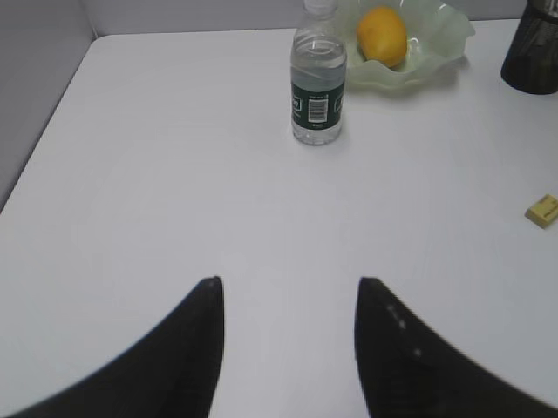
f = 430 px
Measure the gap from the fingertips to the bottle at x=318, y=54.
355 mm
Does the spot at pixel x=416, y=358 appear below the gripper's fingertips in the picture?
yes
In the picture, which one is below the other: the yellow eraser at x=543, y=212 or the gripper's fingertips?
the gripper's fingertips
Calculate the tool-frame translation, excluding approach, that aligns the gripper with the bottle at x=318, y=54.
right 35 mm, up 47 mm
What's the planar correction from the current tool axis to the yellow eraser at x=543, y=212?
right 248 mm, down 93 mm
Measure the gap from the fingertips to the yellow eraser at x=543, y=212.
384 mm
